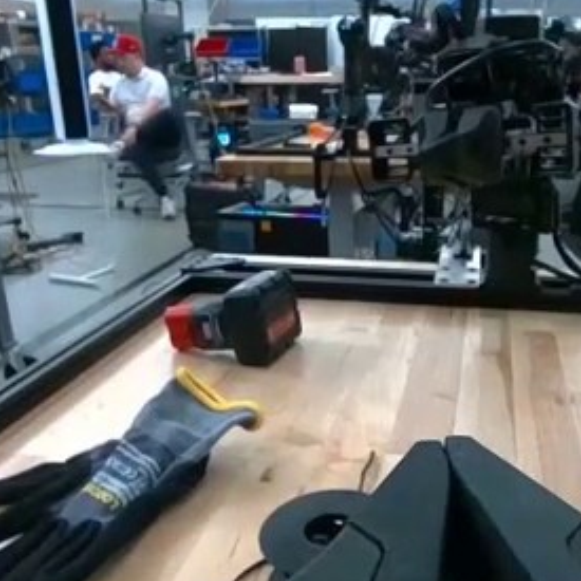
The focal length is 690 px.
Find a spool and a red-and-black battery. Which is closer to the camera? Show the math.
Spool: pixel (305, 522), depth: about 33.2 cm
Red-and-black battery: pixel (248, 322), depth: about 58.0 cm
Depths: 33.2 < 58.0
Answer: spool
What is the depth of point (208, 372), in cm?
57.9
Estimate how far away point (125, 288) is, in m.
3.33
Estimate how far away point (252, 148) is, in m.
2.28
